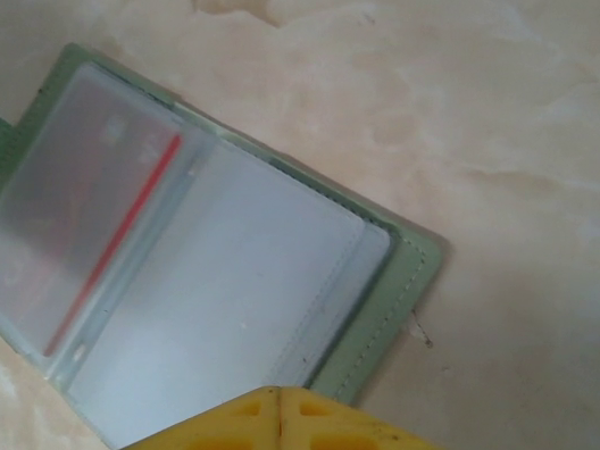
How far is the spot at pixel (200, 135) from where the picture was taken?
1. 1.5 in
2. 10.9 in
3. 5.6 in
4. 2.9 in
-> 3
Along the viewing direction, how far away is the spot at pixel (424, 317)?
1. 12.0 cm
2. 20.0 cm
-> 1
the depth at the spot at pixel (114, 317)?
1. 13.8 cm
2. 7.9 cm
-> 1
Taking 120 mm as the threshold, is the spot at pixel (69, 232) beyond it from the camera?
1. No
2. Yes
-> 2
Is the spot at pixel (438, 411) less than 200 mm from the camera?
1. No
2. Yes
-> 2
